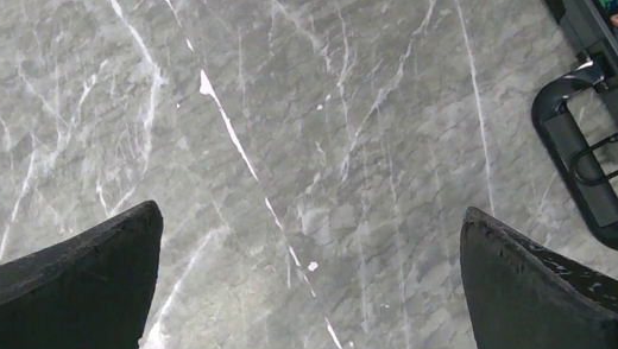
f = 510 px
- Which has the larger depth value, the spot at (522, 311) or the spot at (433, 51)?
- the spot at (433, 51)
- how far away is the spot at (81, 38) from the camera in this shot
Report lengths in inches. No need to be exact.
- roughly 16 inches
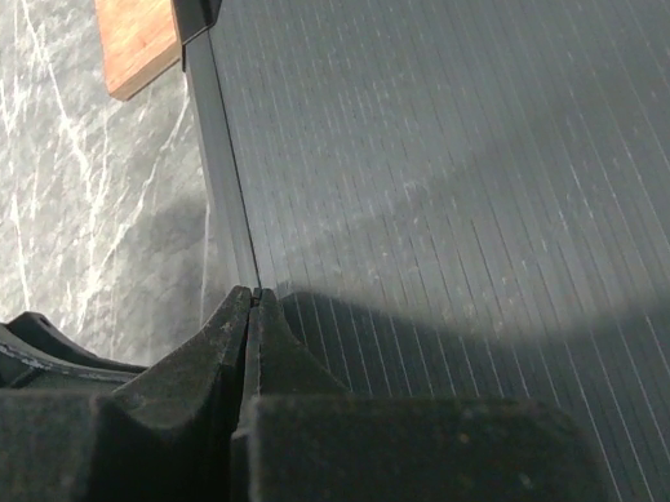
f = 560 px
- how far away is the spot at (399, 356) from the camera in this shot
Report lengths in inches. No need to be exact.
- roughly 5 inches
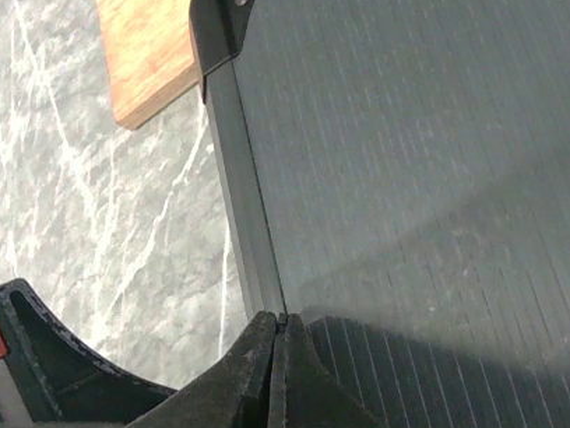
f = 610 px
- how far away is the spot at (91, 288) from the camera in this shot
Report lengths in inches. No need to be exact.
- roughly 15 inches
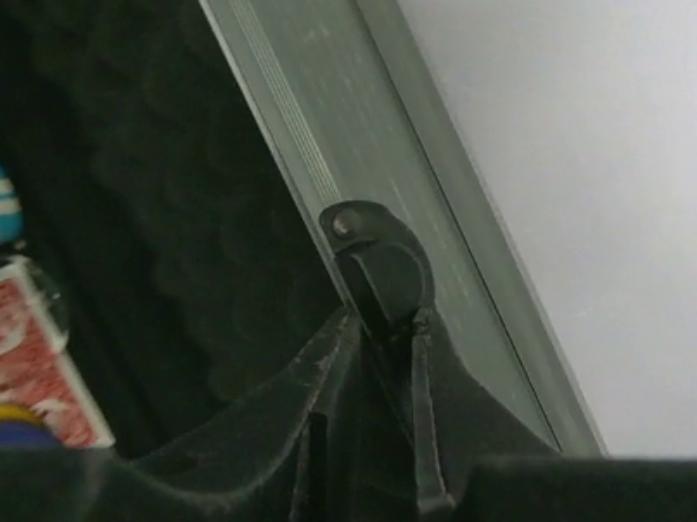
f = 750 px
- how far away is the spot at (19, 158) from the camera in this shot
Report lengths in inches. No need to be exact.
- roughly 13 inches
